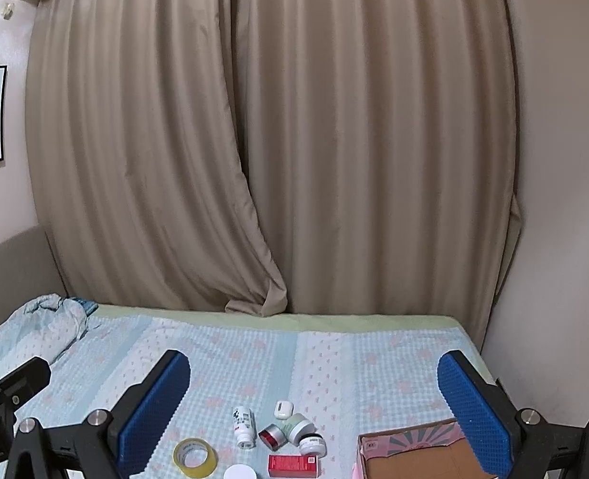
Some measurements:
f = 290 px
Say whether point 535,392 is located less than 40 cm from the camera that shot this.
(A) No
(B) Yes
(A) No
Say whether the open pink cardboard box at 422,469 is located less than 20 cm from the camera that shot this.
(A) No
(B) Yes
(A) No
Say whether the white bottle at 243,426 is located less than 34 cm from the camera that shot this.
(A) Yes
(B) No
(B) No
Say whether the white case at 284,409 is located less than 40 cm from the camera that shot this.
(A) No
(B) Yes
(A) No
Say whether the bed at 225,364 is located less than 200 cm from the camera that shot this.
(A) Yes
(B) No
(A) Yes
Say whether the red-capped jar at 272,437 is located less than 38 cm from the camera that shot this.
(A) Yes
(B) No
(B) No
